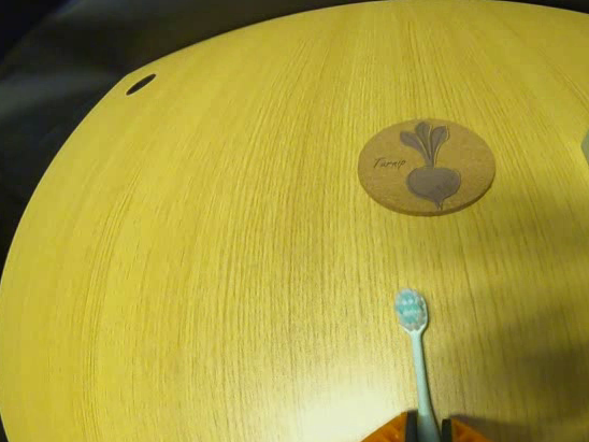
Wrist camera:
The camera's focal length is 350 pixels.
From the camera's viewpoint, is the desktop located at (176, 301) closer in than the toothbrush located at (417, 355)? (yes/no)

no

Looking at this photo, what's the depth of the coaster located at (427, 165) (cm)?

18.9

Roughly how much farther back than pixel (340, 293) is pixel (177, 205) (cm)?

8.5

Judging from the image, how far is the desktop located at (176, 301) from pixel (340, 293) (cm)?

10.2

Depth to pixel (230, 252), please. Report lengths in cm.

20.1

